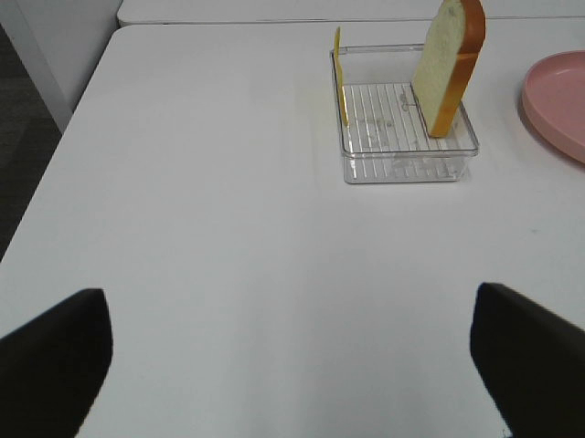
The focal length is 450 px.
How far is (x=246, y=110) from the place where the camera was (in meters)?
0.56

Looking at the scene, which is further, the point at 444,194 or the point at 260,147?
the point at 260,147

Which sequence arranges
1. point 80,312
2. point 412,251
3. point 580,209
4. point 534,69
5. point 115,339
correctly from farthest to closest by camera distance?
point 534,69, point 580,209, point 412,251, point 115,339, point 80,312

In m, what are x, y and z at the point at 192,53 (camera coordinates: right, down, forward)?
(-0.139, -0.205, 0.639)

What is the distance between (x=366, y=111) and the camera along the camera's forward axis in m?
0.56

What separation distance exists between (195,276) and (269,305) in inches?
2.90

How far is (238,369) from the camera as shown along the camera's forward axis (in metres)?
0.35

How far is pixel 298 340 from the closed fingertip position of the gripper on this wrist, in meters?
0.26

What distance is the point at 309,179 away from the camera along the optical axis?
0.48 m

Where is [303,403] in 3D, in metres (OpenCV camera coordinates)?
(0.010, 0.151, 0.335)

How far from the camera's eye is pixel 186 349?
363mm

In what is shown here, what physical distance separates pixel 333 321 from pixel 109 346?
0.908 ft

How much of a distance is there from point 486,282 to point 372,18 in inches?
18.07

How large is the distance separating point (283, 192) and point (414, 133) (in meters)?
0.17

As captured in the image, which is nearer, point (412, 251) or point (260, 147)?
point (412, 251)

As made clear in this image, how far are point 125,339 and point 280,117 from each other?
304 millimetres

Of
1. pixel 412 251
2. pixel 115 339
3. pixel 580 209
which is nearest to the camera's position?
pixel 115 339

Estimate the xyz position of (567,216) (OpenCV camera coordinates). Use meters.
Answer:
(0.270, 0.017, 0.445)

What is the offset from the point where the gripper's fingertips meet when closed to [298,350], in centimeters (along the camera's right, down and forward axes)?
(0.6, 9.0, 24.0)

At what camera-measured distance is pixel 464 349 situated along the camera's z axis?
36.0cm

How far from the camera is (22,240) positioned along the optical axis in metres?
0.44

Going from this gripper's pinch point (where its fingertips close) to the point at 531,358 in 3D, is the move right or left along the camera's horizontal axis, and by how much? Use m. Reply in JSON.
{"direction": "right", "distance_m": 0.051}

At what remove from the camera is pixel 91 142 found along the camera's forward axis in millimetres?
523

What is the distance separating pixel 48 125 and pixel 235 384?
1.57 meters

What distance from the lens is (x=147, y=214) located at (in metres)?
0.45

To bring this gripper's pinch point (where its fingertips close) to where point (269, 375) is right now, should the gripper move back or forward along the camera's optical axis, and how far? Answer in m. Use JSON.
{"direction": "forward", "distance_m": 0.228}

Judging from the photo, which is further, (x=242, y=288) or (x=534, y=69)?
(x=534, y=69)
